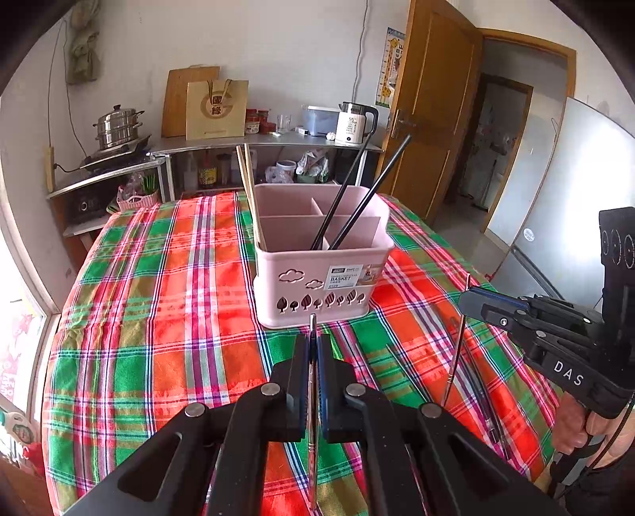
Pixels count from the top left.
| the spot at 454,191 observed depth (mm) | 2862 |
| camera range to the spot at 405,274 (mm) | 392 |
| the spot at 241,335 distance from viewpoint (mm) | 265 |
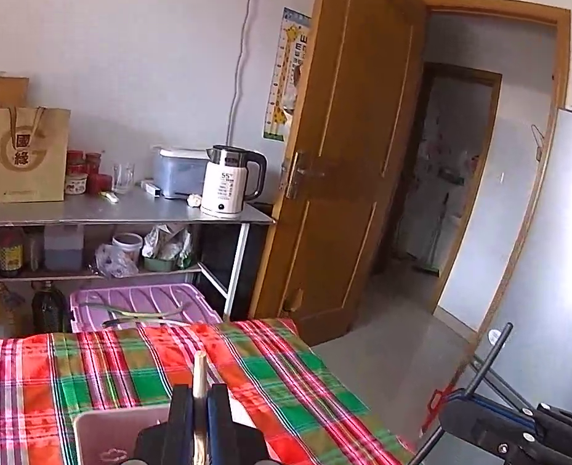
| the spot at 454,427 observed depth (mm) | 155 |
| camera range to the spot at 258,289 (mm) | 1537 |
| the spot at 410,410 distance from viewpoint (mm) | 1695 |
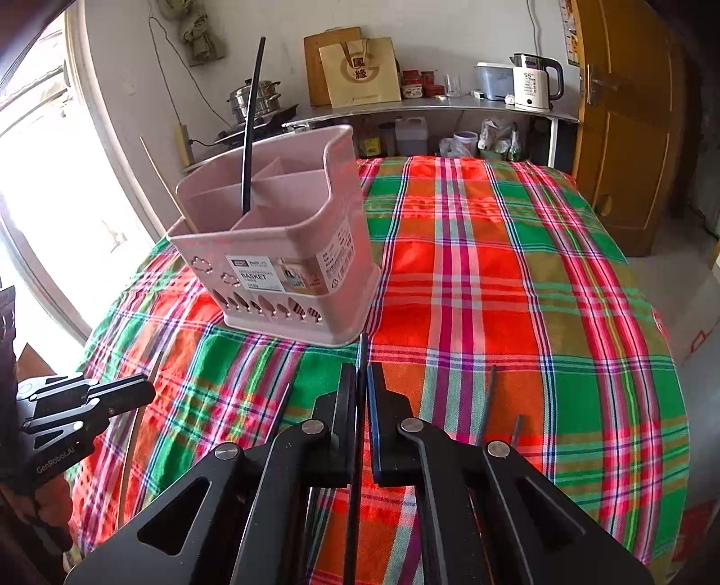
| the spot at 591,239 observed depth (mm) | 234 |
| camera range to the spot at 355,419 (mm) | 84 |
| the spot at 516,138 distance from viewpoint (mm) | 1010 |
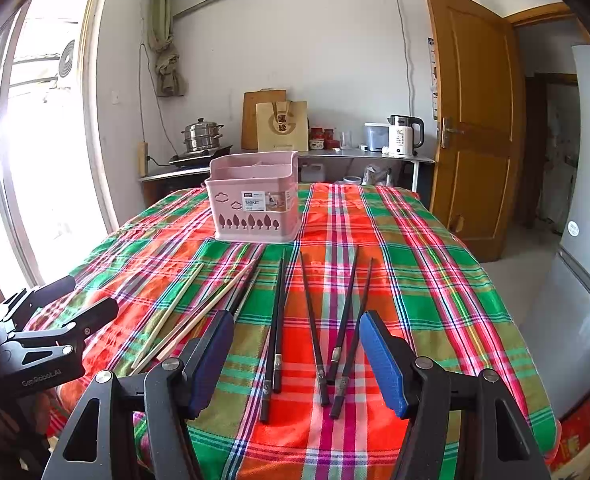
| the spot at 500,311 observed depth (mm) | 211 |
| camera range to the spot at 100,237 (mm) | 1243 |
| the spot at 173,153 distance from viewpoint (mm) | 1715 |
